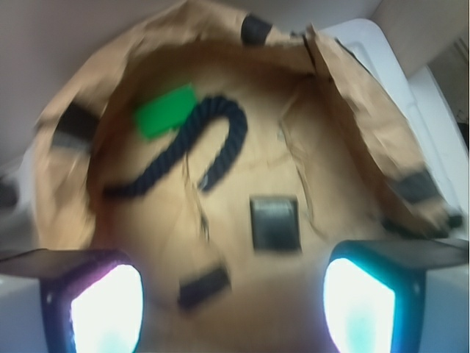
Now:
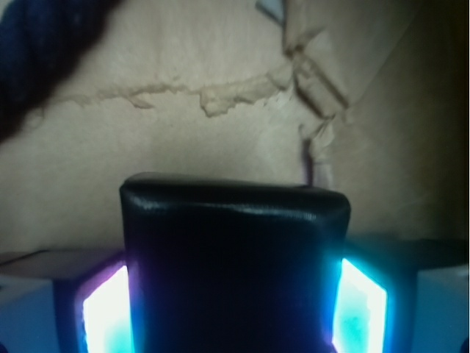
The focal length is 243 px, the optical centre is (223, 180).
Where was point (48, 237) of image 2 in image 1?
[232, 205]
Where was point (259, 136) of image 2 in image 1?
[284, 170]
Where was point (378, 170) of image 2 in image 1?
[323, 173]
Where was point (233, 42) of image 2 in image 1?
[273, 147]
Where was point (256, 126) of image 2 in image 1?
[283, 167]
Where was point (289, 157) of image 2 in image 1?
[294, 174]
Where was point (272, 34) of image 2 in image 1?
[283, 143]
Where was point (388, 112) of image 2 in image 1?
[322, 155]
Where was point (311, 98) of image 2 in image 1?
[297, 157]
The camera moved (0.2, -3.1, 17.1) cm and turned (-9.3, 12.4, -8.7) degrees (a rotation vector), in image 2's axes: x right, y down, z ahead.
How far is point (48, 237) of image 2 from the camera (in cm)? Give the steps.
Same point in image 1: (232, 205)
Lens distortion: too large to triangulate
Depth ≈ 5.9 cm
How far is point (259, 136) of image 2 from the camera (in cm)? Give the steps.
Same point in image 1: (284, 170)
Lens distortion: small
Without the rotation = (284, 170) rotated by (9.3, -12.4, 8.7) degrees = (235, 136)
Disparity in x = 235 − 259 = -24 px
Pixels from centre = 235 − 223 = 12 px
Depth = (focal length × move right − pixels from centre × move ahead) ÷ disparity = (243 × 0.2 − 12 × 17.1) ÷ (-24) = (48.6 − 205.2) ÷ (-24) = -156.6 ÷ (-24) = 6.5 cm
